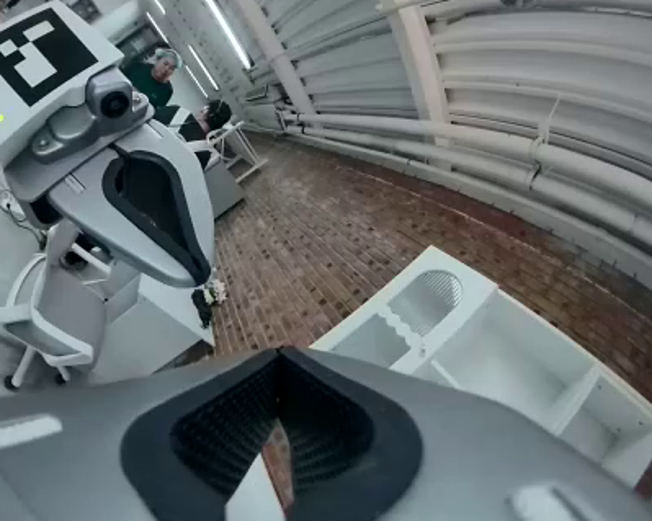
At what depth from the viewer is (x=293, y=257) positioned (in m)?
1.823

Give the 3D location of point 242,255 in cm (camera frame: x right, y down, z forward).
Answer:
(-71.7, -3.5, 205.4)

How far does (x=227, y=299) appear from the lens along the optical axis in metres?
1.776

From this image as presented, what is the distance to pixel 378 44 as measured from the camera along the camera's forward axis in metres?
1.540

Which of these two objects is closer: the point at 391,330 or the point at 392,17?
the point at 391,330

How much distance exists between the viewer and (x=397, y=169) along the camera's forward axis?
194.3 centimetres

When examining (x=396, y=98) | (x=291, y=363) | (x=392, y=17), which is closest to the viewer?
(x=291, y=363)

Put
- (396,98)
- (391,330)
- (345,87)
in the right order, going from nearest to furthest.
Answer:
(391,330) < (396,98) < (345,87)

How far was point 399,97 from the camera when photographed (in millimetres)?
1820

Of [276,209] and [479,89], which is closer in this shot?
[479,89]

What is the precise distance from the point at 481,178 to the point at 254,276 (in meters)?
1.701

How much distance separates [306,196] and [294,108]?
1570mm

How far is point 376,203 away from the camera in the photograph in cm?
185.2

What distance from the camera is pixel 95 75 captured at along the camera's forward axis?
84mm

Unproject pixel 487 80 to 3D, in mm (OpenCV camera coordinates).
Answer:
(1019, -1030, 1156)

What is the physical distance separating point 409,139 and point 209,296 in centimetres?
192.6

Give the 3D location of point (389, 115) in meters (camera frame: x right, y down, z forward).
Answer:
(0.628, -1.325, 2.061)

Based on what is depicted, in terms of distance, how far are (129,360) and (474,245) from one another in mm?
2146

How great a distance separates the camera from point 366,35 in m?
1.527

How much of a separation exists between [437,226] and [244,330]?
1398mm

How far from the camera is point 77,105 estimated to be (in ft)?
0.283

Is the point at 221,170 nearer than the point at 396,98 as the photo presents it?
No

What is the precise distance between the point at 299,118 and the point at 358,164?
1035mm
